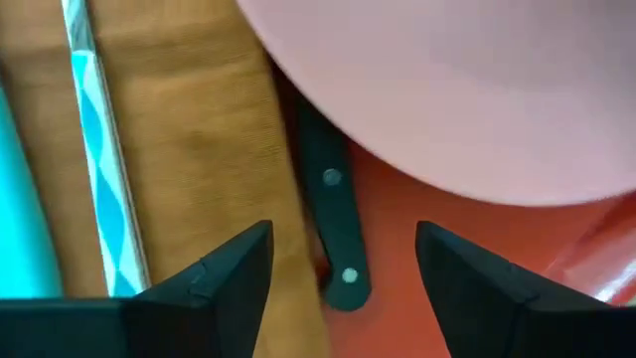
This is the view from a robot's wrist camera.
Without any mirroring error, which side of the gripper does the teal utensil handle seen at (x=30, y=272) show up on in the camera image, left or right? left
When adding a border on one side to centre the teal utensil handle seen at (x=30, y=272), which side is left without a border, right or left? right
